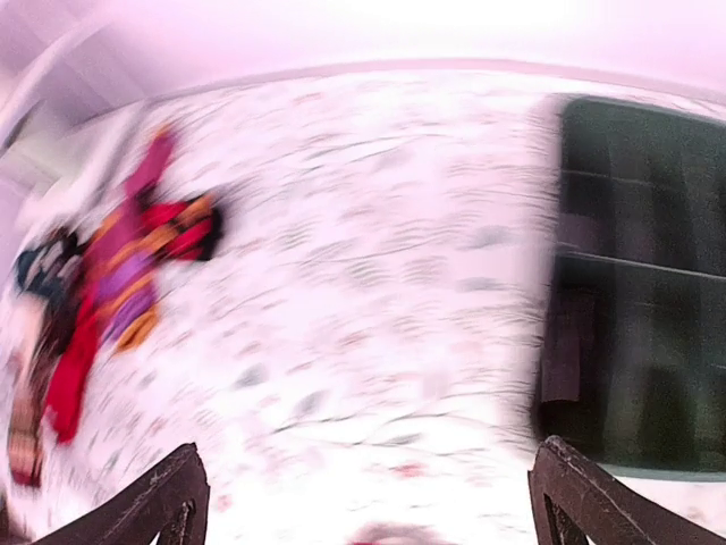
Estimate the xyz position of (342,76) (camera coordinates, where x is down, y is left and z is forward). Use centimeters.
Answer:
(-23.0, 2.7, 42.2)

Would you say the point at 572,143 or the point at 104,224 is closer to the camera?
the point at 572,143

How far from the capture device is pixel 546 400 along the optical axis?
0.235m

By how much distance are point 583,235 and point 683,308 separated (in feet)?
0.324

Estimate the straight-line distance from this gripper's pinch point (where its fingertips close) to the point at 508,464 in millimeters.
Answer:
184

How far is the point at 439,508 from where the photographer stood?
230 millimetres

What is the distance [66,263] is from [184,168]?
194mm

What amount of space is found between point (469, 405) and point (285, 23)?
0.459 meters

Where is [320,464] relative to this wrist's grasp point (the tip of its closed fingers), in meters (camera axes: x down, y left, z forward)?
(0.094, 0.035, 0.171)

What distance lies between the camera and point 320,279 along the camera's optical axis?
0.324 meters

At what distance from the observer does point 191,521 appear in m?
0.081

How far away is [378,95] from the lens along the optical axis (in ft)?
1.280

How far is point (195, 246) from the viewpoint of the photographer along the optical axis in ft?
1.212

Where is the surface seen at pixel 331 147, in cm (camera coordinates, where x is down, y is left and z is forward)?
(-12.5, 3.4, 37.9)

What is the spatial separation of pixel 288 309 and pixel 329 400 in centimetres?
8.6

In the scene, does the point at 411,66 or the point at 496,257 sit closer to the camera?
the point at 496,257

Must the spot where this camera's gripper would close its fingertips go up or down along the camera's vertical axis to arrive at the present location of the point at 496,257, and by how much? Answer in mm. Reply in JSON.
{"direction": "up", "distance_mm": 62}

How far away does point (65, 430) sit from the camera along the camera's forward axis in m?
0.338

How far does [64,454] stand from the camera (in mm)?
341

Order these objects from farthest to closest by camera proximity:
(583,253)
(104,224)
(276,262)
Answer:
1. (104,224)
2. (276,262)
3. (583,253)

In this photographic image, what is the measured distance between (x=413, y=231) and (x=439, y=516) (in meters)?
0.221

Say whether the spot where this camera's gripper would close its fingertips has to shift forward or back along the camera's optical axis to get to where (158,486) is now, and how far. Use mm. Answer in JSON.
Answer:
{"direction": "back", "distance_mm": 23}

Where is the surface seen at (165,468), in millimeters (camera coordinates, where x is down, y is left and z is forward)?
(48, 48, 76)

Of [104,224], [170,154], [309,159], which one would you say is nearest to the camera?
[309,159]

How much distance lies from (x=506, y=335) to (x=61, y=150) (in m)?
0.629

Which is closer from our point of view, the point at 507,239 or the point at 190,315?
the point at 507,239

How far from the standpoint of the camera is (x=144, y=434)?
1.045ft
